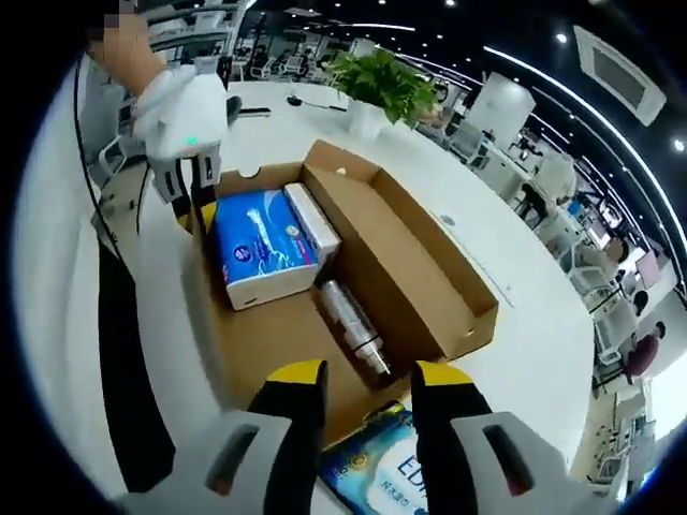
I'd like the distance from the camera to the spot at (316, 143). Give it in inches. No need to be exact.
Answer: About 11 inches.
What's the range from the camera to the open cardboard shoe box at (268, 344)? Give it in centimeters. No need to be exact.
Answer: Maybe 21 centimeters.
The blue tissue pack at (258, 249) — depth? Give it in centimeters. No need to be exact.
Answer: The depth is 21 centimeters.
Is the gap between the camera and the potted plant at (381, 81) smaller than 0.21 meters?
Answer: Nope.
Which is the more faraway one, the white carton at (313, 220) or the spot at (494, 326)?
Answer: The white carton at (313, 220) is the more distant one.
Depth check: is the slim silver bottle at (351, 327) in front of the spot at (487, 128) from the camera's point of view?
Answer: Yep.
